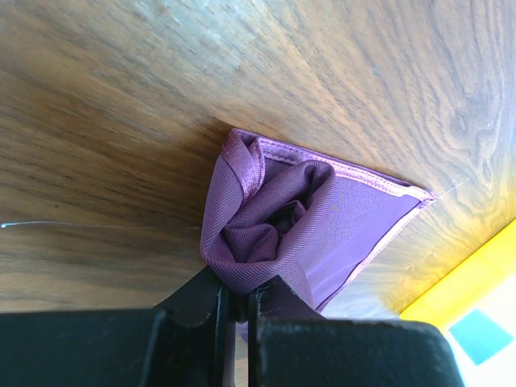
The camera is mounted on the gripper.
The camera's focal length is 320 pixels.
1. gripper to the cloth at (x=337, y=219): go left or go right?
right
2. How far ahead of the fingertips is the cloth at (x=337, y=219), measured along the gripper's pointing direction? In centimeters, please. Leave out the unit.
3.8
